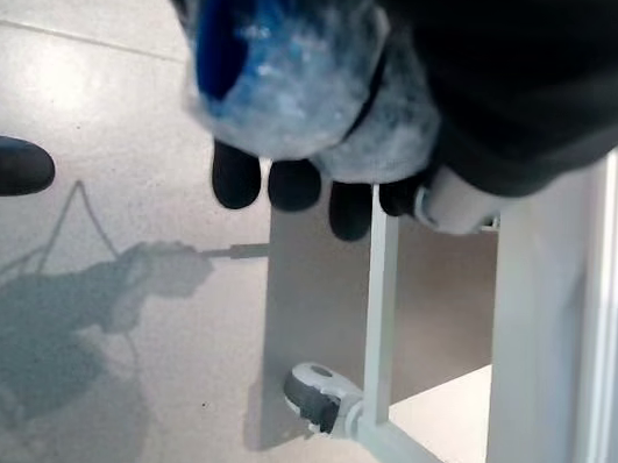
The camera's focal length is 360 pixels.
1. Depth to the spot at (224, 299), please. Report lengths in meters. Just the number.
0.599
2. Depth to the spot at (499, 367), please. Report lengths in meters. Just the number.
0.264
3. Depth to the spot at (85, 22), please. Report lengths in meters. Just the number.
0.495
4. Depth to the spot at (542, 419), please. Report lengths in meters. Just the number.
0.236
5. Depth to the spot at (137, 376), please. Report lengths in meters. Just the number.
0.541
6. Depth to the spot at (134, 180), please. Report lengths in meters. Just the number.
0.527
